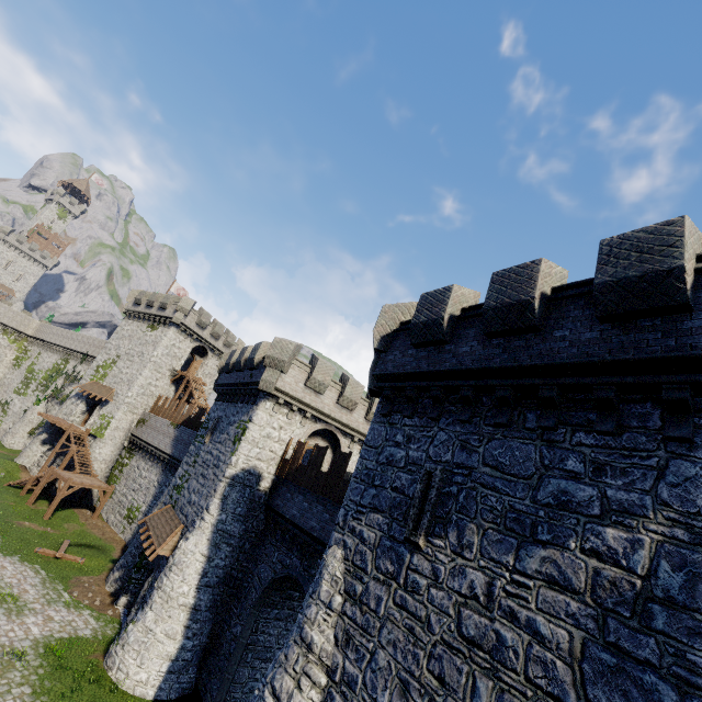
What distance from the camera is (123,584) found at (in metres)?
21.8

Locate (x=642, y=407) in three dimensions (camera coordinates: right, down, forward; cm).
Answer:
(514, 100, 620)

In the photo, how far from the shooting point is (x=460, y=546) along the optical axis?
7.38 m

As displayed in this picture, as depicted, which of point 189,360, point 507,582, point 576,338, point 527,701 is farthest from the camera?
point 189,360

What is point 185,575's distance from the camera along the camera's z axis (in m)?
16.7

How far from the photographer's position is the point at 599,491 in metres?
6.05

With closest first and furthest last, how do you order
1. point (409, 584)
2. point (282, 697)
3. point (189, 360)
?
point (409, 584)
point (282, 697)
point (189, 360)

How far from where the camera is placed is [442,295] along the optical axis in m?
10.5

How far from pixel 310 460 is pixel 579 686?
1396 cm

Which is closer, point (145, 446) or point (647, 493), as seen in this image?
point (647, 493)

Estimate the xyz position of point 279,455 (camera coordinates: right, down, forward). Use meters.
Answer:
(-4.17, 6.08, 20.36)

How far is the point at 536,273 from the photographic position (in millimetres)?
8195

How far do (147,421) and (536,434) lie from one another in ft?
129

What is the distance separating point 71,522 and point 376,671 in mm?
32954

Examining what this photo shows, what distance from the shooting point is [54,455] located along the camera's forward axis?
36906 mm

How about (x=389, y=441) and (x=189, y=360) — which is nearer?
(x=389, y=441)

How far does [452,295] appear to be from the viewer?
33.6 feet

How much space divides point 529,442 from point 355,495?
5315 millimetres

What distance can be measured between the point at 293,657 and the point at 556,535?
7168mm

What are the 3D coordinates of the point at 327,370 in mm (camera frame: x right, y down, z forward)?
(-1453, 1183, 21625)

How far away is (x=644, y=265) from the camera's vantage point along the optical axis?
6.39 meters

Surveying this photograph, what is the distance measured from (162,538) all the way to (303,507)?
8663 mm
